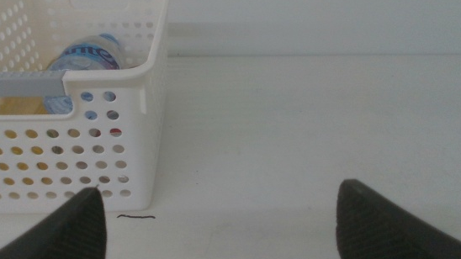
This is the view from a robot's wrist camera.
The white perforated basket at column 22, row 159: left or right of the hand? Aligning the TCP with the white perforated basket requires a shift to the left.
Determine if the end effector, advanced 20 cm along its pointing direction, would still be short of the bottle. Reply YES or NO. YES
Align with the bottle: left or right? Relative to the end effector, the bottle falls on the left.
Suppose you drive the end effector forward by 39 cm. Would you still come up short of the white perforated basket? Reply YES or NO. NO
